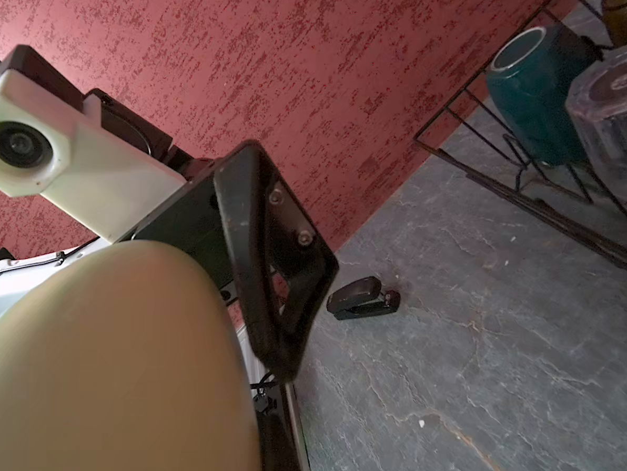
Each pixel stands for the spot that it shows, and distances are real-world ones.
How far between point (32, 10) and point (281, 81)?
401mm

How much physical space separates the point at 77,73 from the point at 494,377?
67.9cm

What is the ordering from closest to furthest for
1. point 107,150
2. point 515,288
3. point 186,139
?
point 107,150
point 515,288
point 186,139

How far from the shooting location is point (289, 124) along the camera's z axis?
0.632 metres

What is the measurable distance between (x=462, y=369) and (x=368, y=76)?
44.9 centimetres

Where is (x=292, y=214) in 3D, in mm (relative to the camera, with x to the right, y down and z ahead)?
(-10, -8, 149)

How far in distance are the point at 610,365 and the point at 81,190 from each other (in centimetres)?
38.8

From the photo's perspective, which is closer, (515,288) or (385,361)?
(515,288)

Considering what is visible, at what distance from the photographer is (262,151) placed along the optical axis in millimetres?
136

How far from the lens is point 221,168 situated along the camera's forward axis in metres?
0.139

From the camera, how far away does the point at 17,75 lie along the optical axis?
10.8 cm

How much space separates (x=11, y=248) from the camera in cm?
60.0

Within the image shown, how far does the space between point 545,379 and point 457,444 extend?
91 millimetres

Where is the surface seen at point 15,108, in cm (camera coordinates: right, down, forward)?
(-10.6, -4.3, 10.8)

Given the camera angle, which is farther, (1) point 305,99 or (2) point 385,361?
(1) point 305,99

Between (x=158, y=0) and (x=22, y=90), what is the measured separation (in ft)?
1.673

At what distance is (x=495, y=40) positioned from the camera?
0.660 m

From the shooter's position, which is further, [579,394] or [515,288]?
[515,288]

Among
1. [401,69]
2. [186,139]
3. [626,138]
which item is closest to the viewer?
[626,138]

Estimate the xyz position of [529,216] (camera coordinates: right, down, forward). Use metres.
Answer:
(0.229, -0.020, 0.446)

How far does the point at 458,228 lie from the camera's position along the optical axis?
50.8 cm

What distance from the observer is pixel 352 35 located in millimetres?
600

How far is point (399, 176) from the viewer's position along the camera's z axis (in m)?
0.722
